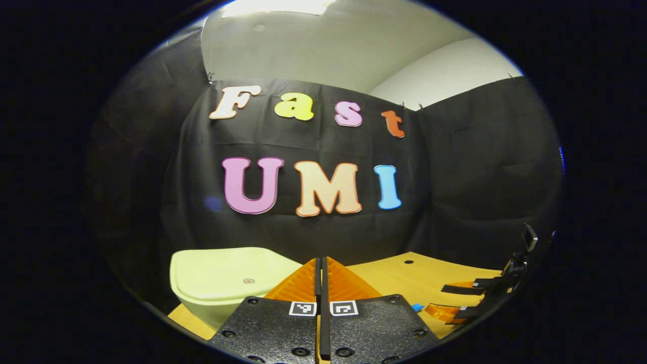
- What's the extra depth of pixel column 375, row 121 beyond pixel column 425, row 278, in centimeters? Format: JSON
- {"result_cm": 48.1}
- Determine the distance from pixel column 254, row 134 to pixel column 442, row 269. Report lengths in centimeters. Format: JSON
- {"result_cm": 119.4}
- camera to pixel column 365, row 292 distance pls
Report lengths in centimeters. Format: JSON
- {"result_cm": 7.8}
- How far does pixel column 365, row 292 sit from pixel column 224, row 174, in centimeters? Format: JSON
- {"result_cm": 75.1}
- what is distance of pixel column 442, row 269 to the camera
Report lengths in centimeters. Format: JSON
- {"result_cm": 51.7}
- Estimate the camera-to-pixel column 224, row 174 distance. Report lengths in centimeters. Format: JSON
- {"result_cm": 64.3}
